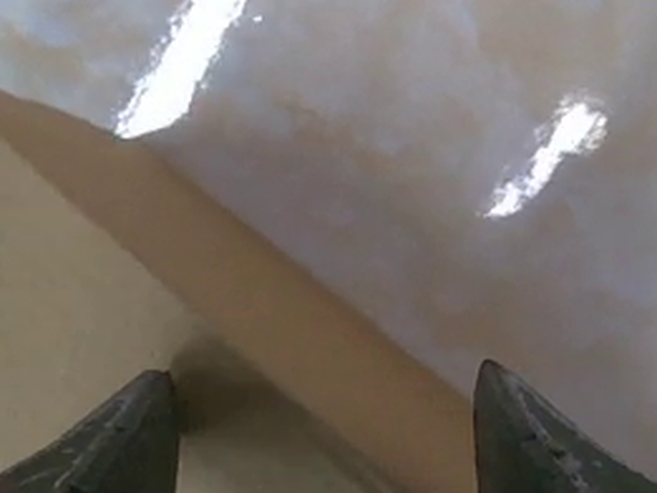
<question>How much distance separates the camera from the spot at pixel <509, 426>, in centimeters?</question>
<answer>Approximately 11.9cm.</answer>
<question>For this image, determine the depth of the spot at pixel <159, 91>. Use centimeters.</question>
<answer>Approximately 24.4cm.</answer>
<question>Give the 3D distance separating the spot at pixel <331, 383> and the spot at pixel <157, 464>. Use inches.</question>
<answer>Approximately 1.7in.</answer>
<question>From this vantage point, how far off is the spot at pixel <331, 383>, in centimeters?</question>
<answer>Approximately 16.4cm.</answer>
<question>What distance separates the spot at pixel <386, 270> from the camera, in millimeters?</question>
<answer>Approximately 229mm.</answer>
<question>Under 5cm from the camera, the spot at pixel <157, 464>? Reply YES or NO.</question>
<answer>NO.</answer>
